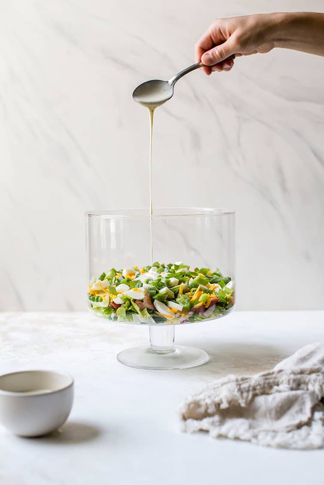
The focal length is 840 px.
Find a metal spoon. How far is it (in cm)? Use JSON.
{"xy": [161, 88], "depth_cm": 121.9}
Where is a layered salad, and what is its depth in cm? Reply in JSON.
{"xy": [160, 293], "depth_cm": 108.8}
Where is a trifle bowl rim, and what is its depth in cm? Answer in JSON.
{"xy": [154, 215], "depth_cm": 121.5}
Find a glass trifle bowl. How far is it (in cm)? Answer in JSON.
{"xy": [164, 280], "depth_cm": 111.6}
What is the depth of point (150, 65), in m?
1.44
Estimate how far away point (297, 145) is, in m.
1.44
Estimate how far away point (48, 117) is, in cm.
145.9
